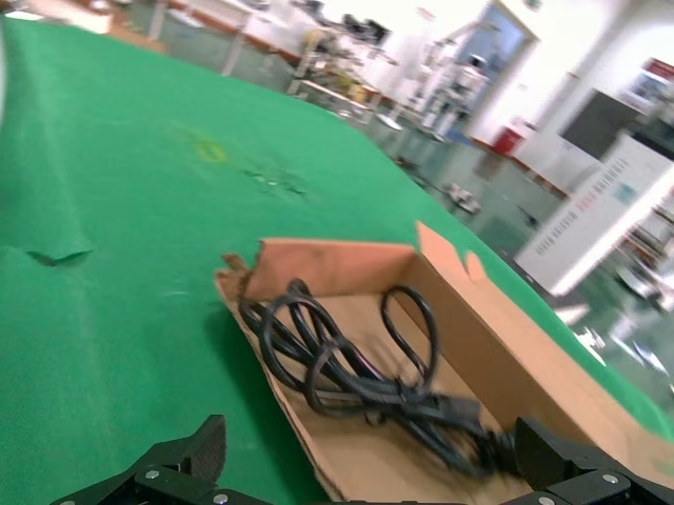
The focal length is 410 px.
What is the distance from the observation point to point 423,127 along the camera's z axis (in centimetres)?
560.4

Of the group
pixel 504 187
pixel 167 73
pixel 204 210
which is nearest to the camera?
pixel 204 210

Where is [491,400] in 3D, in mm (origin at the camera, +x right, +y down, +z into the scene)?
(126, 121, 341)

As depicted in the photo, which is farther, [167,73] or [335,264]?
[167,73]

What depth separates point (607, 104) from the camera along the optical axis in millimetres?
5777

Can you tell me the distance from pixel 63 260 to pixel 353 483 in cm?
20.5

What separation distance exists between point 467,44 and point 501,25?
2.079ft

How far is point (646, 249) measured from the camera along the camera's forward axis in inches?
171.84

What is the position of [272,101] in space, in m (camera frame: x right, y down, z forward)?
(-0.118, -0.271, 0.726)

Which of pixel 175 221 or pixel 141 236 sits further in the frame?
pixel 175 221

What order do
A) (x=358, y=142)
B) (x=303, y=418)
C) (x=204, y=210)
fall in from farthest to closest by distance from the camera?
(x=358, y=142)
(x=204, y=210)
(x=303, y=418)

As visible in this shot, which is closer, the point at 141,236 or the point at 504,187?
the point at 141,236

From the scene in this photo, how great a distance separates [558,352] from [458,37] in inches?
220.95

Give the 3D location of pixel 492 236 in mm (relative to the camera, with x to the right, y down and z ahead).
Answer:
(1312, -162, 3534)

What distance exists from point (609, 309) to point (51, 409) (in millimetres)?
4172

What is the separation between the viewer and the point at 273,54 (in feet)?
14.698

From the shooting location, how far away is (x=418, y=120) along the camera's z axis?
18.303 ft

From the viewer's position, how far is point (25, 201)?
0.241m

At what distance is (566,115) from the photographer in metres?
6.089

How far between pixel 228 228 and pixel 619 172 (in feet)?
7.293

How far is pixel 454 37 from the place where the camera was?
16.813 ft

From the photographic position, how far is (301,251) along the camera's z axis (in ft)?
0.992

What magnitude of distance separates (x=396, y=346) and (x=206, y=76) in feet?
1.804
